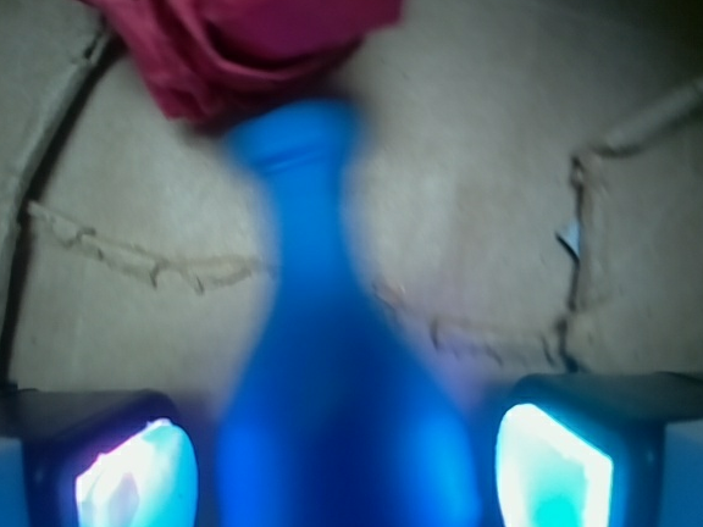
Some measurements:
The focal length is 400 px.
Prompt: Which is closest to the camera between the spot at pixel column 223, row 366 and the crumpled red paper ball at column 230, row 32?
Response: Going with the crumpled red paper ball at column 230, row 32.

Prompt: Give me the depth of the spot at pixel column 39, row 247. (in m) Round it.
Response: About 0.07 meters.

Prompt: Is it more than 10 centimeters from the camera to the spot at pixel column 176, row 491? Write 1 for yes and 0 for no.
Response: 0

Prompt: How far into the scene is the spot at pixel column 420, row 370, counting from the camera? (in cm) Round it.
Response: I'd say 7 centimeters.

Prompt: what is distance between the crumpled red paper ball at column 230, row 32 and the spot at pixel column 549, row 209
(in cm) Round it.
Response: 6 centimeters

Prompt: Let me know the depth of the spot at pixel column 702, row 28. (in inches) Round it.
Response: Roughly 3 inches.

